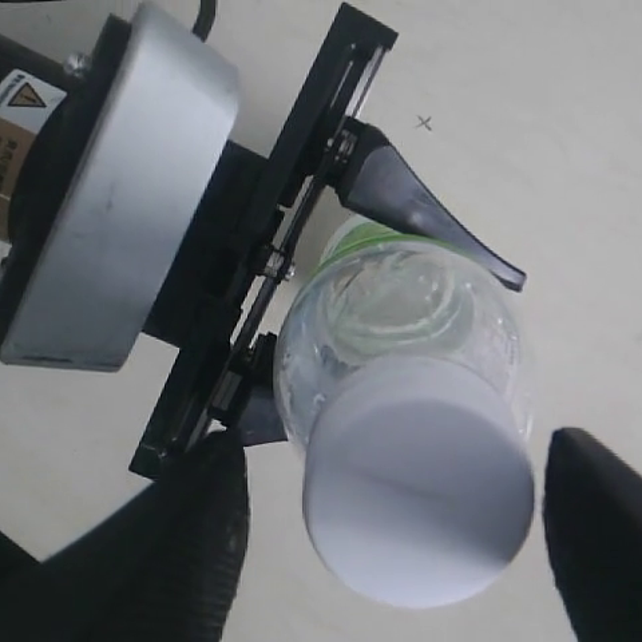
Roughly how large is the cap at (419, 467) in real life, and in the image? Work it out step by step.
True size ≈ 4.1 cm
Edge pixels: (413, 607), (425, 358)
Apparent size = √((425 - 413)² + (607 - 358)²) = 249 px
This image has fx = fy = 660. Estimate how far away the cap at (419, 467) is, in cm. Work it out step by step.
Depth = focal length · true size / apparent size = 660 · 4.1 / 249 = 10.9 cm
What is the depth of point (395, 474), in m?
0.106
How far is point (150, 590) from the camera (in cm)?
7.6
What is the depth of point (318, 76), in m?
0.200
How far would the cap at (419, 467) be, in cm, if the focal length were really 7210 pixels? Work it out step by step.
Depth = focal length · true size / apparent size = 7210 · 4.1 / 249 = 118.7 cm
